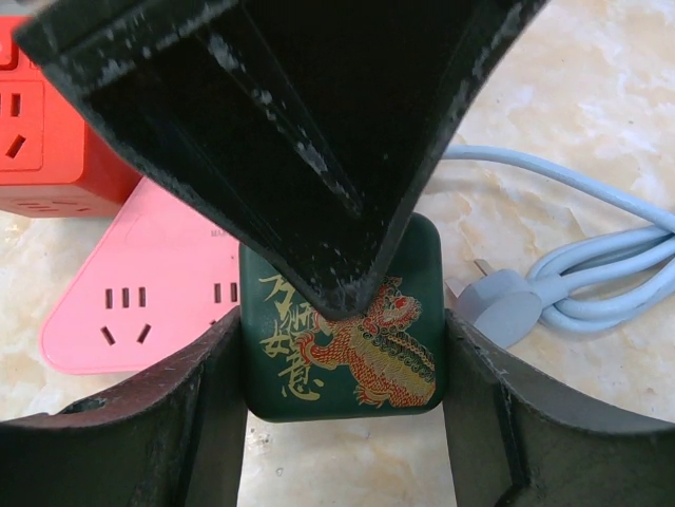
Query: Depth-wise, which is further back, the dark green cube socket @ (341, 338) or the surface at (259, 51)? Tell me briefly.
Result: That's the dark green cube socket @ (341, 338).
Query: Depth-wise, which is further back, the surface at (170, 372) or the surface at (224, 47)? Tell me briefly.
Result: That's the surface at (170, 372).
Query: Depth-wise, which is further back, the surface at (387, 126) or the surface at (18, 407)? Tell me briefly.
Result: That's the surface at (18, 407).
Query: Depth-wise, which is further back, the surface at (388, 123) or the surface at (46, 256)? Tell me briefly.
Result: That's the surface at (46, 256).
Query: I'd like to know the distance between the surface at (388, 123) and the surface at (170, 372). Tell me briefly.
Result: Around 2.6 inches, point to point.
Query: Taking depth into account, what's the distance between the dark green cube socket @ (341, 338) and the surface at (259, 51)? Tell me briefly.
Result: Around 3.0 inches.
